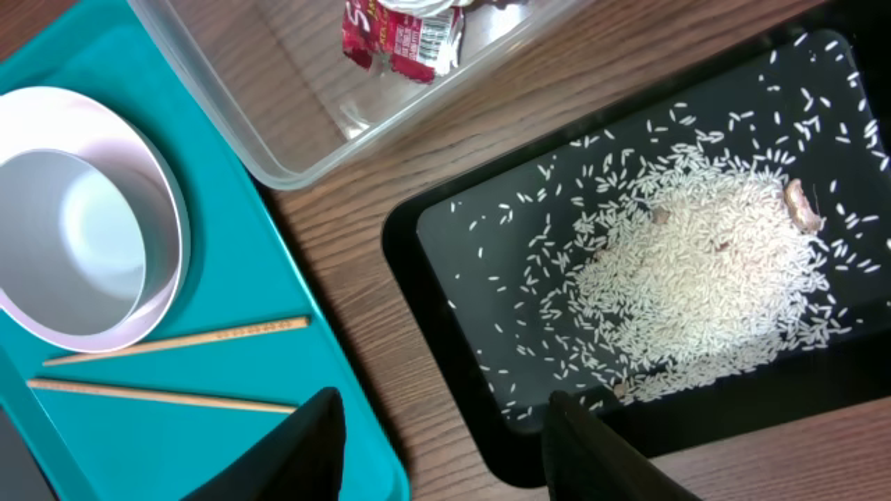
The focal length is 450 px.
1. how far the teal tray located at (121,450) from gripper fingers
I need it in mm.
410 mm.
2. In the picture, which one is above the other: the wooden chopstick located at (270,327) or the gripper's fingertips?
The wooden chopstick located at (270,327) appears above the gripper's fingertips in the picture.
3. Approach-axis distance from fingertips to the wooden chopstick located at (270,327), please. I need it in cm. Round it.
20 cm along the approach axis.
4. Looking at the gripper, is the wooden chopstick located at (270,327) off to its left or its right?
Looks like left.
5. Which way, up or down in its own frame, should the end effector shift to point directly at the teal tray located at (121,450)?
You'd move down.
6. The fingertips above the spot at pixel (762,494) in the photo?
Yes.
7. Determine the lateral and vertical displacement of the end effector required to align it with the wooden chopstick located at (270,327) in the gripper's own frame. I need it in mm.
It's 123 mm left and 114 mm down.
